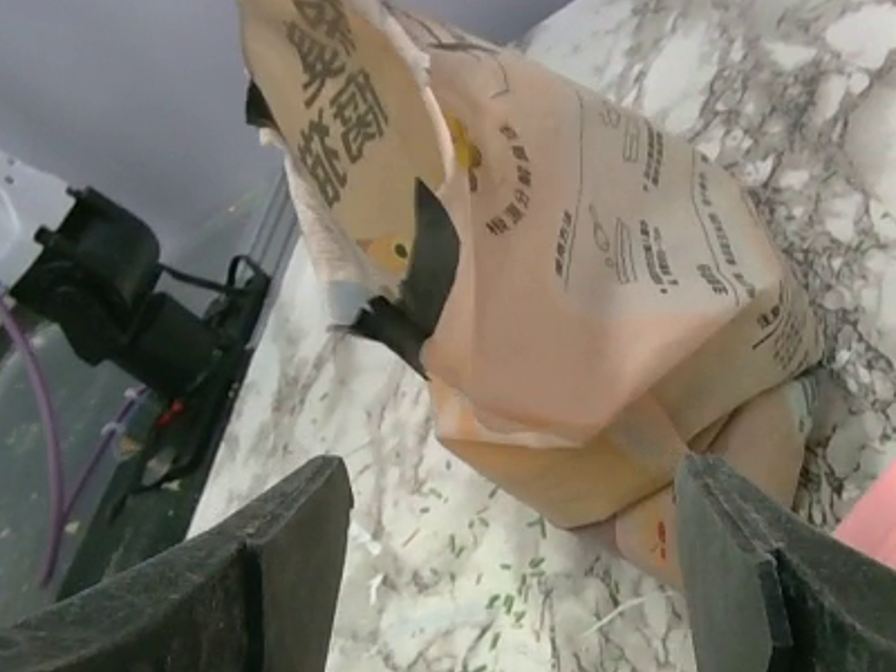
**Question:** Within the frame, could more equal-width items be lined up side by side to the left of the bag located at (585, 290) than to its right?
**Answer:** Yes

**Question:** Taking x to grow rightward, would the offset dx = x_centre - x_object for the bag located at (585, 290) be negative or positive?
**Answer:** Negative

